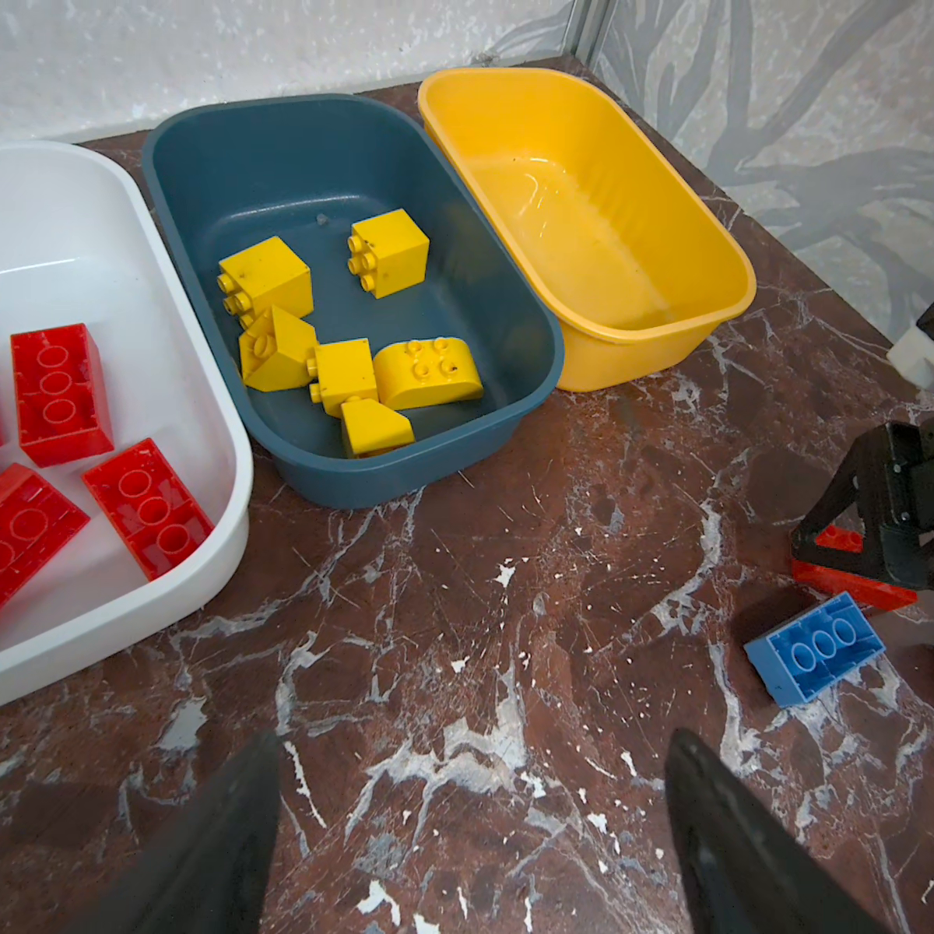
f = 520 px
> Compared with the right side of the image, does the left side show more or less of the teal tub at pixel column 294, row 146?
More.
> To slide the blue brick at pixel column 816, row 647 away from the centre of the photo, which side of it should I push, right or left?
Left.
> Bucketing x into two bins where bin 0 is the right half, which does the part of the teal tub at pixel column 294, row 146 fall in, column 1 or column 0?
Column 1.
